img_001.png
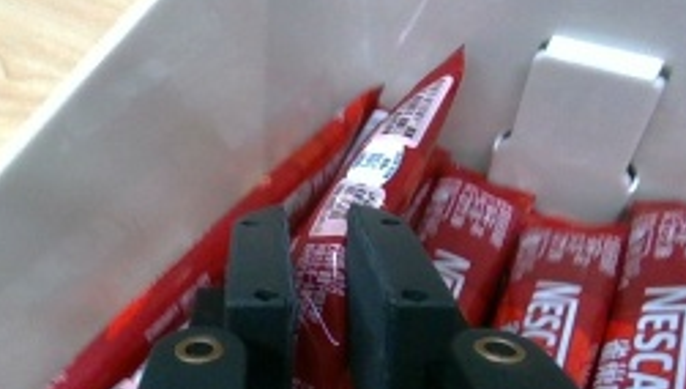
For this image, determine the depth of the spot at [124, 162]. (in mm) 104 millimetres
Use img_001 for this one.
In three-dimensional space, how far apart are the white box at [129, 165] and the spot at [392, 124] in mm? 57 millimetres
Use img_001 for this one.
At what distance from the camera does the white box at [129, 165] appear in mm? 106 millimetres
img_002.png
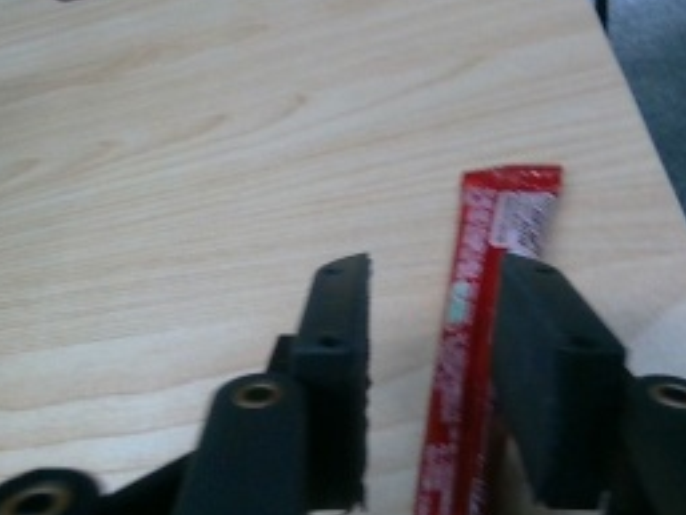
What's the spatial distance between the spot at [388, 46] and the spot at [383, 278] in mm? 108 millimetres
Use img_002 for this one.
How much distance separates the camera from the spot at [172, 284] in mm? 181 millimetres
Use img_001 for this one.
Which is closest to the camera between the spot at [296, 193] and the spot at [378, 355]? the spot at [378, 355]
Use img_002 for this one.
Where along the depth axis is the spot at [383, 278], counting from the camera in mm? 158 millimetres
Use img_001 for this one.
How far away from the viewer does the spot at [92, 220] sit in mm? 100 millimetres
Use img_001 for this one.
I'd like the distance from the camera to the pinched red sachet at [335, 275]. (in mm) 98 millimetres
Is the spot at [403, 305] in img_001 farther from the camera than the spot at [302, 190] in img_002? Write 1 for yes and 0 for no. 0
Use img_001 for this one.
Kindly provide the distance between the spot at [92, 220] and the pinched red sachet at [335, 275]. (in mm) 44 millimetres
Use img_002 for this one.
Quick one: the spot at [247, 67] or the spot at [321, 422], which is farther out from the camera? the spot at [247, 67]
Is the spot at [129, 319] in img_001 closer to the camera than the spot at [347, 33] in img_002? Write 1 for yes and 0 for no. 1
